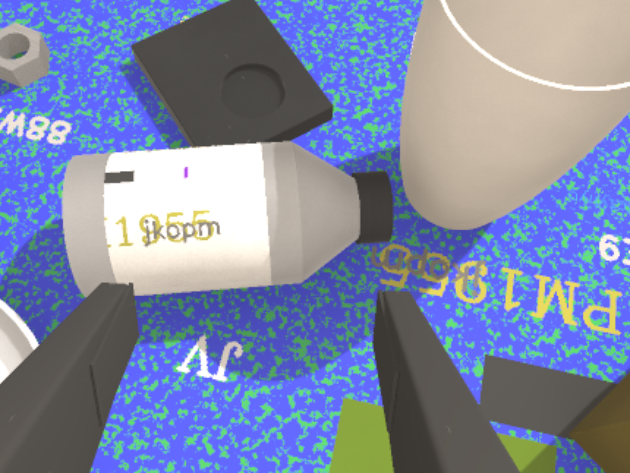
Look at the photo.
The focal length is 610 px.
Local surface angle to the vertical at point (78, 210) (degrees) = 78
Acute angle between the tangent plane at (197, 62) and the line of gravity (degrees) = 90
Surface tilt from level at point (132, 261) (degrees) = 53
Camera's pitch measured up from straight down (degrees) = 24
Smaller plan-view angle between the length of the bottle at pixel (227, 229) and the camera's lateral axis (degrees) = 6
